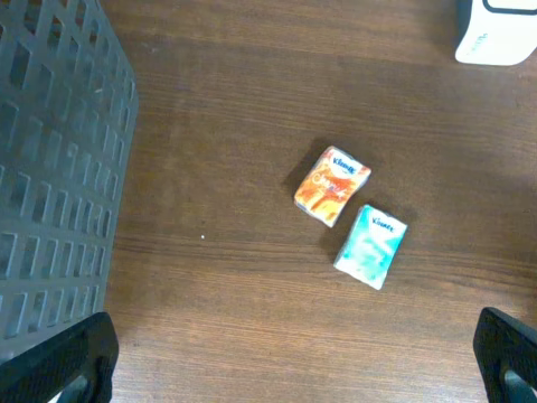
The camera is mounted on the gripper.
- finger-to-orange Kleenex tissue pack gap: 0.314 metres
